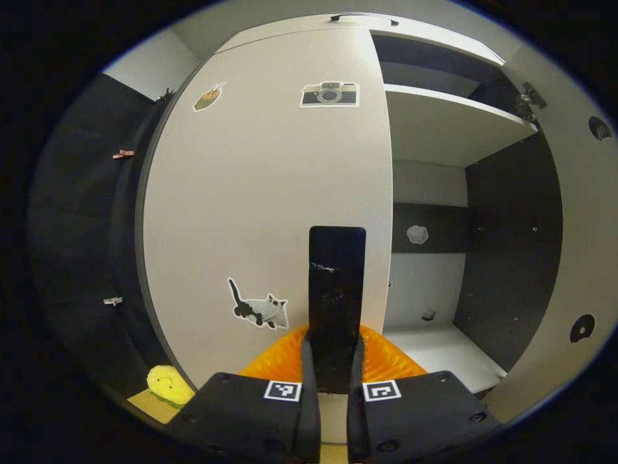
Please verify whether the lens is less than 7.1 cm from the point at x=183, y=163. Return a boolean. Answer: false
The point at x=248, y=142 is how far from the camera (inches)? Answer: about 6.1 in
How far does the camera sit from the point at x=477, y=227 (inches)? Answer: about 12.3 in
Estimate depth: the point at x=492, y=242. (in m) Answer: about 0.258 m
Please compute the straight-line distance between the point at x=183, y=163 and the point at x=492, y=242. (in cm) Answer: about 46.8 cm
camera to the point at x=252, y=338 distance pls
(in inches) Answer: about 6.3 in
